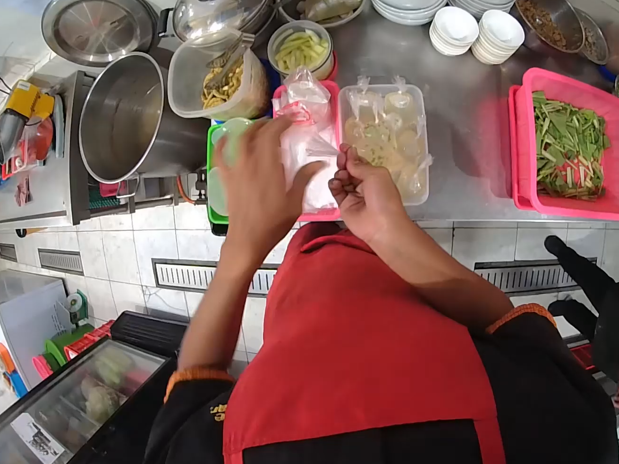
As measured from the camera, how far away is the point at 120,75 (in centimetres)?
77.1

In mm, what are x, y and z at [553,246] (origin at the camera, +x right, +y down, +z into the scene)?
(1474, 87, 1290)

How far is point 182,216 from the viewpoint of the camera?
1.736 m

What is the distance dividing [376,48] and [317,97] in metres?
0.232

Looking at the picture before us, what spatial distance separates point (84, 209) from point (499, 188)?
1347 mm

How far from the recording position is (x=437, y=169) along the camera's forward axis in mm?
568

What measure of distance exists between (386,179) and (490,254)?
143.2 cm

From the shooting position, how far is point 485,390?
0.542 ft

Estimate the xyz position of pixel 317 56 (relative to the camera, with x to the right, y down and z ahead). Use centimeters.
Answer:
(1.4, -35.5, 51.2)

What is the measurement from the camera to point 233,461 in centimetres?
16.2

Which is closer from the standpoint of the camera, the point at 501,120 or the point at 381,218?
the point at 381,218

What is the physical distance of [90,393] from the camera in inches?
45.87

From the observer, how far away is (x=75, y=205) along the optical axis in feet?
2.729

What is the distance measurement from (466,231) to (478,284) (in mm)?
1264

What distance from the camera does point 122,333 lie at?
5.459ft

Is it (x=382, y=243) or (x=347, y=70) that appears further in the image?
(x=347, y=70)

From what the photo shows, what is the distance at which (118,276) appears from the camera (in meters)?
1.999

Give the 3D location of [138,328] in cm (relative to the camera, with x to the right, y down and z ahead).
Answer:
(-124.4, 69.1, 175.0)

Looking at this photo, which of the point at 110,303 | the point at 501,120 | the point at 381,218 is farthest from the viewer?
the point at 110,303

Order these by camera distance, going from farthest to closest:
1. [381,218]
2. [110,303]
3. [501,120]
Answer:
[110,303] > [501,120] > [381,218]

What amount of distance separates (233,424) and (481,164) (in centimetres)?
64.9

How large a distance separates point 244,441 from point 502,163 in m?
0.686

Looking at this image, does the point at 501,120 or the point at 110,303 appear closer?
the point at 501,120
